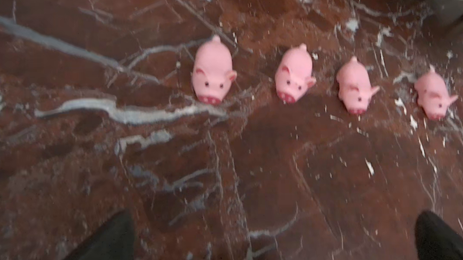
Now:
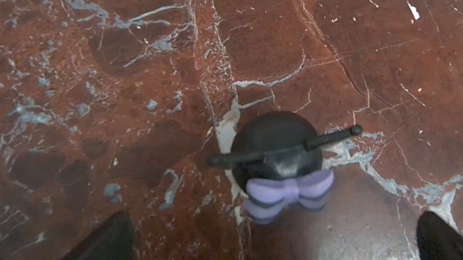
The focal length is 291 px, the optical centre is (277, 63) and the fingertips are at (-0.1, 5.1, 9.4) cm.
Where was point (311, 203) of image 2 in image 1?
out of view
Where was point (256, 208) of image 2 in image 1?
out of view
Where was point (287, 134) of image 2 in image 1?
out of view
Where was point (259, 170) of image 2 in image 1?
out of view
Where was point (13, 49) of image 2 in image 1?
[86, 213]
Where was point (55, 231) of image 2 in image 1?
out of view
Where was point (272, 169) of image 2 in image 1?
out of view
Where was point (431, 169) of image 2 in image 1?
out of view
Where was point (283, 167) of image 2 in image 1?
out of view
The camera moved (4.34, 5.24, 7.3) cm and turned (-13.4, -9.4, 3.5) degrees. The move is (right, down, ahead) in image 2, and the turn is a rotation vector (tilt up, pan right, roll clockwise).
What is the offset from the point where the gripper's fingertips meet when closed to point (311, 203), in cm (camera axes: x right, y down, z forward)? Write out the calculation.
Same point in image 1: out of view, so can't triangulate
Depth by eye ≈ 9.8 cm
Right of the camera ≈ 1.2 cm
Down from the camera ≈ 4.4 cm
Offset = (right, down, depth) - fingertips = (1.2, 4.4, 9.8) - (-0.1, 5.1, 9.4) = (1.3, -0.7, 0.4) cm
Between the fingers? maybe
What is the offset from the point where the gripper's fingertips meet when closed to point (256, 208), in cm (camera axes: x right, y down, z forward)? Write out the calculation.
Same point in image 1: out of view, so can't triangulate
Depth by eye ≈ 9.5 cm
Right of the camera ≈ -0.7 cm
Down from the camera ≈ 4.4 cm
Offset = (right, down, depth) - fingertips = (-0.7, 4.4, 9.5) - (-0.1, 5.1, 9.4) = (-0.6, -0.7, 0.1) cm
Between the fingers? yes
